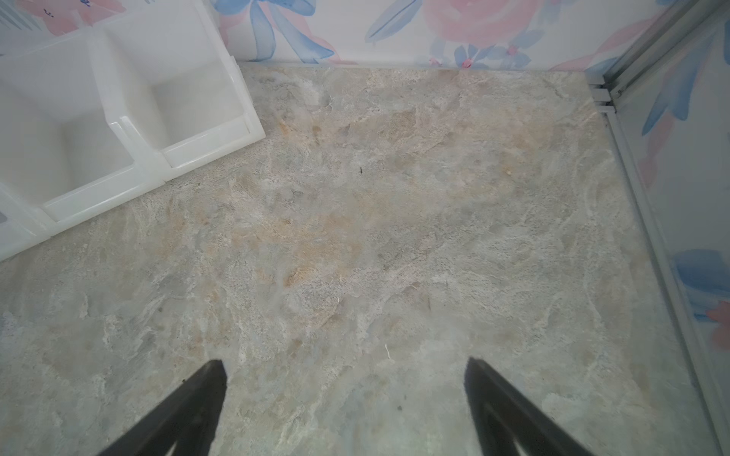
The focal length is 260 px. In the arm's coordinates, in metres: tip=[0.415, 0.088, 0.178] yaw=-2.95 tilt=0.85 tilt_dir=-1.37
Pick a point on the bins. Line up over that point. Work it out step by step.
Bins: pixel (118, 130)
Where the gripper would land: (354, 353)
Error right in the picture ≈ -0.234 m
Error up in the picture ≈ 0.187 m
Picture right, in the arm's axes = (cos(yaw), sin(yaw)) = (cos(-2.95), sin(-2.95)) = (-0.982, -0.190)
Picture up, in the arm's axes = (-sin(yaw), cos(yaw)) = (0.190, -0.982)
Move = error right · picture right + error up · picture up = -0.234 · (-0.982, -0.190) + 0.187 · (0.190, -0.982) = (0.265, -0.139) m
Goal = tip + move = (0.415, 0.088) + (0.265, -0.139) = (0.680, -0.051) m
Distance to move = √(0.265² + (-0.139)²) = 0.299 m
Lined up to begin with (within 0.02 m)? 0.299 ≥ 0.02, so no
